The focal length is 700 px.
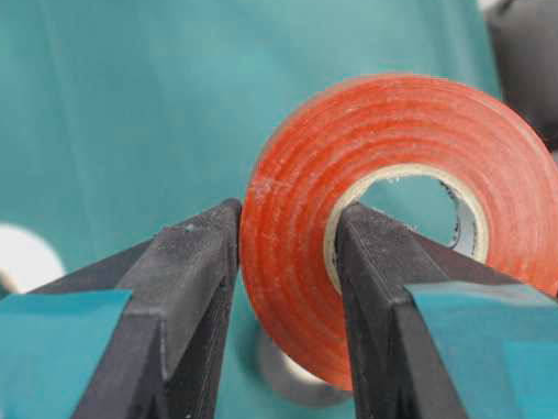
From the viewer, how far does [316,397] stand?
38.5cm

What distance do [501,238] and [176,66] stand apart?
0.904 feet

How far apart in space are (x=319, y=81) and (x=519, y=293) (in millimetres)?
305

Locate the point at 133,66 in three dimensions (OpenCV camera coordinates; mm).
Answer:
(-81, -79, 385)

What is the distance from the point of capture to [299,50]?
0.390m

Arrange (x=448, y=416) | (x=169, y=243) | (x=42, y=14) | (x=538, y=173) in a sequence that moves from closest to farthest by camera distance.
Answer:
1. (x=448, y=416)
2. (x=169, y=243)
3. (x=538, y=173)
4. (x=42, y=14)

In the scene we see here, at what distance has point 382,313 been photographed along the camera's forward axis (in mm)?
99

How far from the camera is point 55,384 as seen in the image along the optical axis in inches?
3.06

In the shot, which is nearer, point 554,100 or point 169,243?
point 169,243

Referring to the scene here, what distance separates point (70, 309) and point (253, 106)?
0.307 metres

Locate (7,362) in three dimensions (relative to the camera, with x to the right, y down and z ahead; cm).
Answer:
(-3.2, 1.8, 8.1)

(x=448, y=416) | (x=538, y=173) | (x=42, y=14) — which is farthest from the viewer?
(x=42, y=14)

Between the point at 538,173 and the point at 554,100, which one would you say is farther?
the point at 554,100

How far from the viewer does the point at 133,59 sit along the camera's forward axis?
38.5 cm

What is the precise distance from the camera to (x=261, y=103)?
39.1cm

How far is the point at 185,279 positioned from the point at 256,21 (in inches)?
12.06

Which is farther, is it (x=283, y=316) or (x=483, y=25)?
(x=483, y=25)

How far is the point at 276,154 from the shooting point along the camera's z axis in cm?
14.5

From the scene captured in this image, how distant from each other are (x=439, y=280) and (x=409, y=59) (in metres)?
0.308

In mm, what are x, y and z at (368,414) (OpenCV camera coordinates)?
(15, 34, 117)

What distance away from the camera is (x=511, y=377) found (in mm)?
77

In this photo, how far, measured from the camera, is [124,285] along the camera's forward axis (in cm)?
10.2

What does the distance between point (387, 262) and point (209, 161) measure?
28.5cm
